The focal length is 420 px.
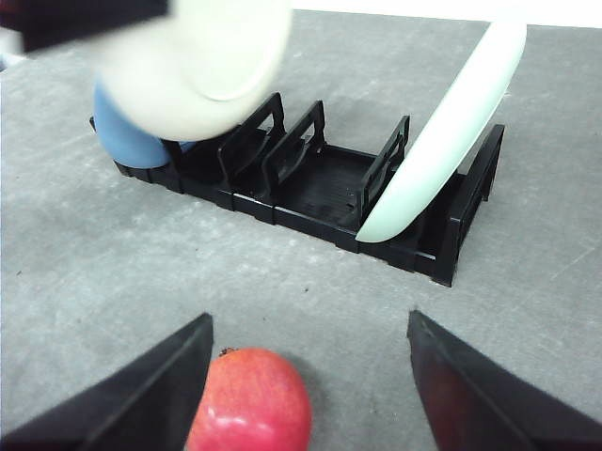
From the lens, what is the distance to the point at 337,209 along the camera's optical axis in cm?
41.6

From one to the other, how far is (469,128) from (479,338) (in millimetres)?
160

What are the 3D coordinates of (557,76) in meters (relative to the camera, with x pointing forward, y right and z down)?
(0.520, 0.302, -0.180)

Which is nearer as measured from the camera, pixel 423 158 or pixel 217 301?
pixel 423 158

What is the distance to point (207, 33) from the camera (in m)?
0.26

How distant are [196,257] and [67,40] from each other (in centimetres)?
23.0

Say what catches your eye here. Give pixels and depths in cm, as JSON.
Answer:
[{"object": "round red pomegranate", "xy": [251, 403], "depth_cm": 23.5}]

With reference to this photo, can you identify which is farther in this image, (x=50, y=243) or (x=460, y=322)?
(x=50, y=243)

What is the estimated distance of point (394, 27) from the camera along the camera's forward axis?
2.206 ft

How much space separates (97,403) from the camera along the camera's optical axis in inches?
3.05

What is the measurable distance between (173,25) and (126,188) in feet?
0.96

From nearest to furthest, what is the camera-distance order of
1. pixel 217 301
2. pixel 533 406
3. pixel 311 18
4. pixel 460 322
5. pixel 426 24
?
pixel 533 406
pixel 460 322
pixel 217 301
pixel 426 24
pixel 311 18

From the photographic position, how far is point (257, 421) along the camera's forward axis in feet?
0.76

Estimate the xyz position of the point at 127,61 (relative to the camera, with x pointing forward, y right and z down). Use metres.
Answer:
(0.248, -0.105, -0.095)

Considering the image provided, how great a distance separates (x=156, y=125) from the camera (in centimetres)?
28.7

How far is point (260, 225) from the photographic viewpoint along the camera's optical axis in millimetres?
425

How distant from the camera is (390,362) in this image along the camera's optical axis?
0.31 meters

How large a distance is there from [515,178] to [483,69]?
0.22m
